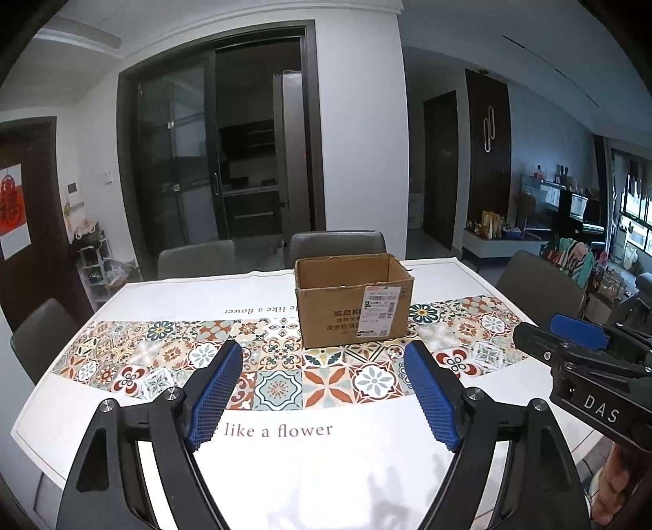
Q1. what is distance of the spot at x=492, y=370 to the camera
Report lengths in centimeters. No need to be exact. Format: JSON
A1. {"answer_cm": 41}

Q2. Check whether the spot at x=345, y=277 lies at a greater depth than the spot at x=254, y=180. Format: JSON
A2. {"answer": false}

Q3. What's the camera's distance to the spot at x=349, y=478? Report lengths in centimeters. No need to be exact. Format: JSON
A3. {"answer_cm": 27}

Q4. Is the spot at x=524, y=234 less than 500 cm away from where the picture was taken? Format: JSON
A4. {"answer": true}

Q5. what is distance of the spot at x=276, y=305 to the camera
Report lengths in centimeters. No need to be exact. Format: JSON
A5. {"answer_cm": 70}

Q6. Quick check: how far is the spot at x=524, y=234 from the spot at x=349, y=478? Report lengths in centimeters. No need to be exact. Format: JSON
A6. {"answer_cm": 320}

